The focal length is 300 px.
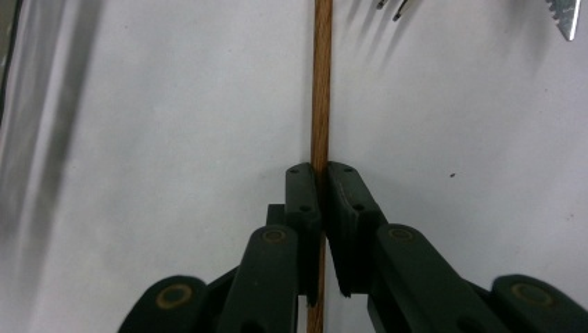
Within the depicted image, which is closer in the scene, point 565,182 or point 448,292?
point 448,292

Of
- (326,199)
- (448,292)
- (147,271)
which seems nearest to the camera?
(448,292)

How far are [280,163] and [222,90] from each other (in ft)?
0.104

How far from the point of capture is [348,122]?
0.342ft

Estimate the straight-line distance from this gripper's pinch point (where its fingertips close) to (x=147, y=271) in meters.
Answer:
0.073

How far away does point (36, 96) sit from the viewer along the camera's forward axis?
0.338 feet

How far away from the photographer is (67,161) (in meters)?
0.108

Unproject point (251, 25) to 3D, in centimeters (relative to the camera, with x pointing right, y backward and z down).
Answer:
(-1.4, -9.9, -4.7)

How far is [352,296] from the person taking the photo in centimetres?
10.7

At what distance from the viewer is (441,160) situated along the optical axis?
10.6 cm

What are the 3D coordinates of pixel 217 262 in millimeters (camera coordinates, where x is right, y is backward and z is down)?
(-29, -114, 36)

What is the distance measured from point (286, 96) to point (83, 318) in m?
0.118

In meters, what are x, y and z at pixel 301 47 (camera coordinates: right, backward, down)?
(0.003, -0.100, -0.040)

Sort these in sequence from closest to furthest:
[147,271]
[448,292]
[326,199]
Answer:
[448,292] → [326,199] → [147,271]

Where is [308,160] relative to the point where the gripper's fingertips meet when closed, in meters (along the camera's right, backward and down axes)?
(-0.005, 0.011, -0.010)

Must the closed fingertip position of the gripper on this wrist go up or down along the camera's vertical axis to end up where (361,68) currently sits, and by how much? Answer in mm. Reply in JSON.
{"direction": "up", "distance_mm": 41}

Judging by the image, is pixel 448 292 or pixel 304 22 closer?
pixel 448 292

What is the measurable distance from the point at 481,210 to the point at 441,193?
0.054ft

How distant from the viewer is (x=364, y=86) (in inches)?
4.02

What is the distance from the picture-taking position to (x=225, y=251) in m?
0.113

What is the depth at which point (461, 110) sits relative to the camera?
0.103 metres

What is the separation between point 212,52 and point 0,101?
74 mm

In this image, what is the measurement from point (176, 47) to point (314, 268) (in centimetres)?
8.3

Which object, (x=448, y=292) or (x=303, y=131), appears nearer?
(x=448, y=292)

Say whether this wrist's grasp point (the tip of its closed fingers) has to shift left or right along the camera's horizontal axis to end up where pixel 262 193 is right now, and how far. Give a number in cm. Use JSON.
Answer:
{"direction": "left", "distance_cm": 2.1}

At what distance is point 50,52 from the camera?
0.101m

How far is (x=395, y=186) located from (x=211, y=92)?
0.238ft
